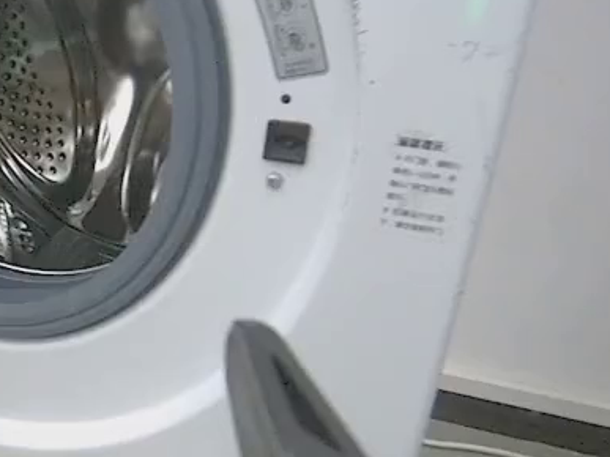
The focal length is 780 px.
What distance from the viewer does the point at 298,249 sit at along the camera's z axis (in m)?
0.448

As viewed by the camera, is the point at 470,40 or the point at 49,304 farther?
the point at 49,304

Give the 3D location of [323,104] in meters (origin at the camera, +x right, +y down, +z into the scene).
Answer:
(0.007, -0.062, 0.420)

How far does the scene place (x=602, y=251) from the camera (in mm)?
970

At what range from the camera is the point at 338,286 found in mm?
431

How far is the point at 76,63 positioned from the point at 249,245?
45.2 cm

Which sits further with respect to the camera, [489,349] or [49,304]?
[489,349]

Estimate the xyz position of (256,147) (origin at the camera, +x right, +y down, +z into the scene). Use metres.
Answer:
(-0.027, -0.044, 0.435)

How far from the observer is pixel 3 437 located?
0.520m

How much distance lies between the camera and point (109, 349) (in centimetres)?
49.3

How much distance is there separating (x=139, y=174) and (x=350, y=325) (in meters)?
0.455

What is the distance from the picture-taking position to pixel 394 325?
17.07 inches

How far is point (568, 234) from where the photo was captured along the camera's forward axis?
3.183ft

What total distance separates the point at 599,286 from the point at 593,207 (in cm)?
9.2

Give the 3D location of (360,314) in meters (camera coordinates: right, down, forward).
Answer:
(0.027, 0.045, 0.434)

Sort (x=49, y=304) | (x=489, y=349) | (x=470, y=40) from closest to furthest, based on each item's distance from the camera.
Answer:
1. (x=470, y=40)
2. (x=49, y=304)
3. (x=489, y=349)

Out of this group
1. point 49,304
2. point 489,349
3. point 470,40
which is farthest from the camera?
point 489,349

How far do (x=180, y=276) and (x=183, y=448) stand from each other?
0.112m

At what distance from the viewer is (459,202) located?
1.336ft

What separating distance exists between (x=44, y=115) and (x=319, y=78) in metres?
0.504

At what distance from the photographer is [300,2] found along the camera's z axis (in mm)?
405

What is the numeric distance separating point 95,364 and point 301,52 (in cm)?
23.5
